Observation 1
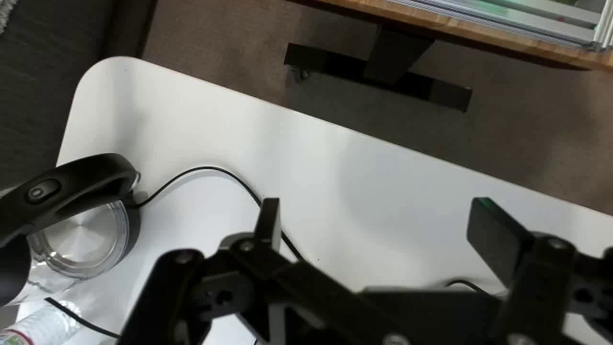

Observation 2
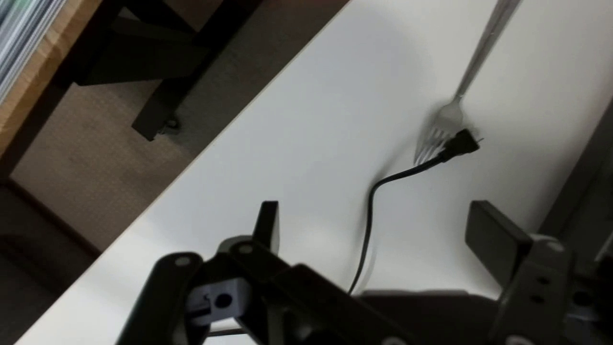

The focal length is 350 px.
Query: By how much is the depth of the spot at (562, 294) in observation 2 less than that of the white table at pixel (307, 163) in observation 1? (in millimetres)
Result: 451
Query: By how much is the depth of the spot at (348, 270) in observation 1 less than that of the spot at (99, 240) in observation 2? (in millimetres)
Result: 806
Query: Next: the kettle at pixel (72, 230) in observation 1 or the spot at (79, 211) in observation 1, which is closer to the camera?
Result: spot at (79, 211) in observation 1
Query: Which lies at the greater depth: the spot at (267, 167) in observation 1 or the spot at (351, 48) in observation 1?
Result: spot at (351, 48) in observation 1
